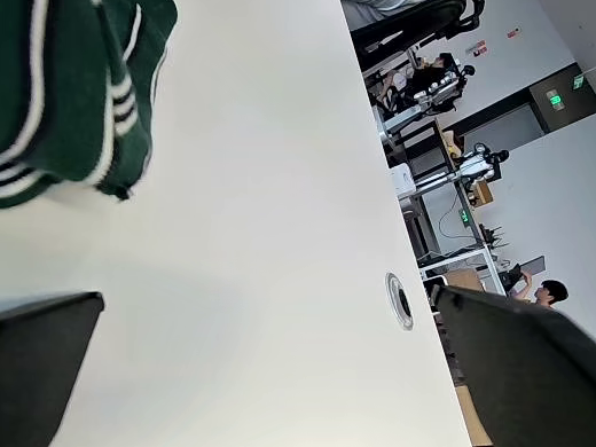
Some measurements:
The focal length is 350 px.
the depth at point (118, 178)?
Options: 28cm | 12cm | 18cm
Answer:
12cm
the depth at point (551, 332)?
Options: 6cm | 21cm | 11cm
Answer:
6cm
the depth at point (12, 324)?
Options: 4cm | 6cm | 10cm | 3cm
Answer:
6cm
the depth at point (446, 288)?
Options: 6cm | 4cm | 10cm
Answer:
10cm
the depth at point (52, 324)?
Options: 7cm | 14cm
Answer:
7cm
